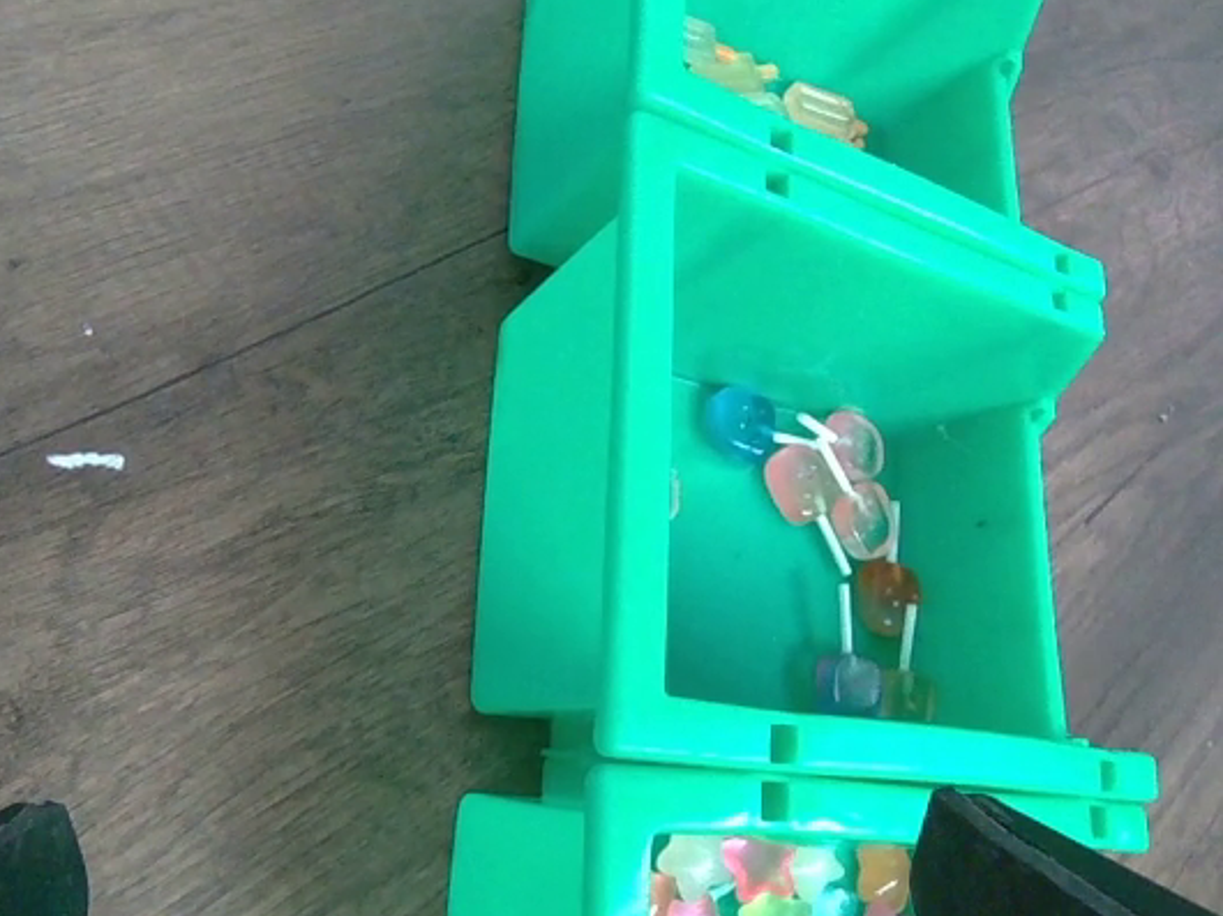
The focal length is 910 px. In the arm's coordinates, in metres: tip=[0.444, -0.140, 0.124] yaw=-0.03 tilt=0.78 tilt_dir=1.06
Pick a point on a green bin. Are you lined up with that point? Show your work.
Green bin: pixel (836, 310)
Spot straight below the gripper: (280, 799)
Gap right in the image ≈ 0.119 m
Gap up in the image ≈ 0.114 m
Image right, in the arm's axes = (cos(yaw), sin(yaw)) = (cos(-0.03), sin(-0.03)) = (1.000, -0.030)
Image up, in the arm's axes = (-sin(yaw), cos(yaw)) = (0.030, 1.000)
Move = gap right × image right + gap up × image up = 0.119 × (1.000, -0.030) + 0.114 × (0.030, 1.000) = (0.122, 0.110) m
Goal = tip + move = (0.444, -0.140) + (0.122, 0.110) = (0.566, -0.030) m
Distance to move = √(0.122² + 0.110²) = 0.164 m
Lined up (within 0.02 m)? 0.164 ≥ 0.02, so no
